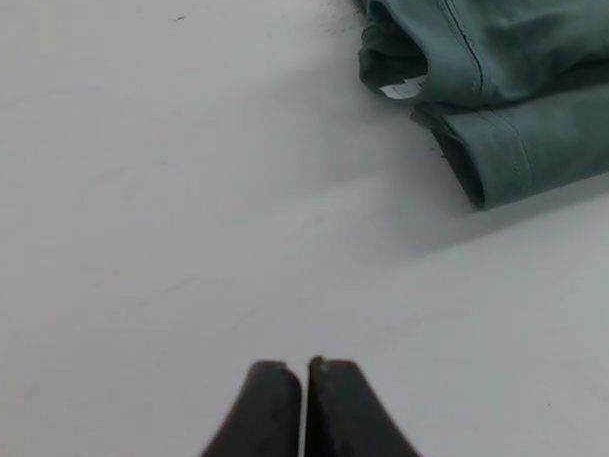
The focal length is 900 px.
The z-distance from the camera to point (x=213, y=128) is 42.2cm.
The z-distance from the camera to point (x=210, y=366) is 35.3cm.
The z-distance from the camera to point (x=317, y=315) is 36.2cm.
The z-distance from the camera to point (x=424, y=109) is 39.5cm.
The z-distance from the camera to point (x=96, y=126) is 43.0cm.
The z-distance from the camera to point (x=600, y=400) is 33.3cm.
